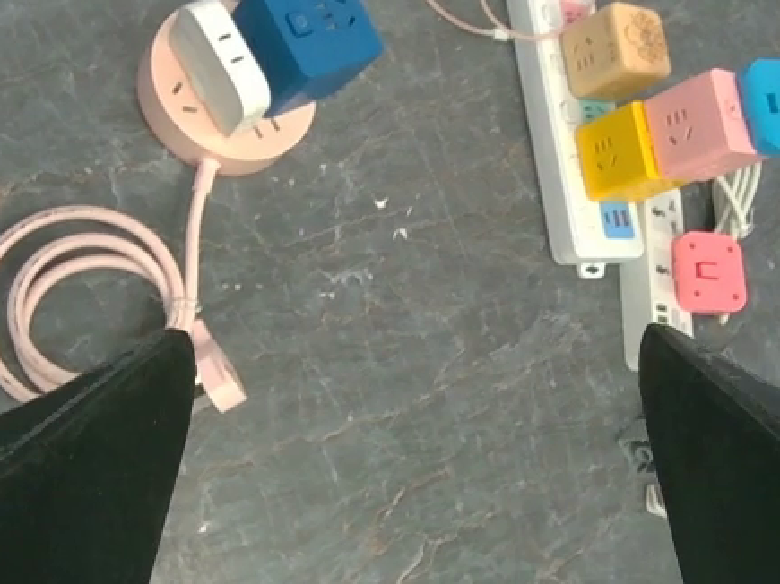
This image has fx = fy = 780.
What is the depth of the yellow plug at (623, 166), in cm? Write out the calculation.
True size ~ 6.8 cm
Endpoints: (599, 116), (639, 199)
Size in pixels = sqrt((639 - 599)**2 + (199 - 116)**2) = 92 px
Distance from the camera = focal length * true size / size in pixels = 780 * 6.8 / 92 = 57.7 cm
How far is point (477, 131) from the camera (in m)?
0.586
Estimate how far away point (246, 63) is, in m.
0.387
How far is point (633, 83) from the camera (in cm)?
59.5
